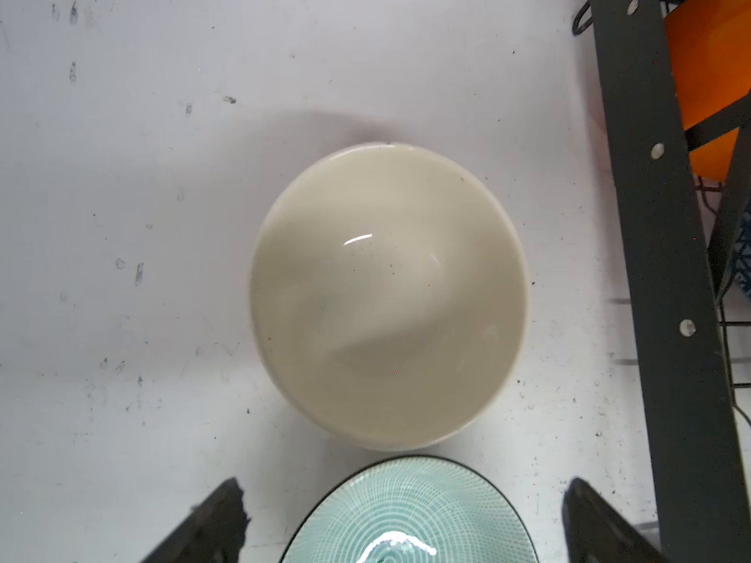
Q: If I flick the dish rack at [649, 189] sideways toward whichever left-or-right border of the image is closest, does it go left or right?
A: Right
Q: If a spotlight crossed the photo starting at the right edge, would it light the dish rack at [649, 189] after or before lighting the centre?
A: Before
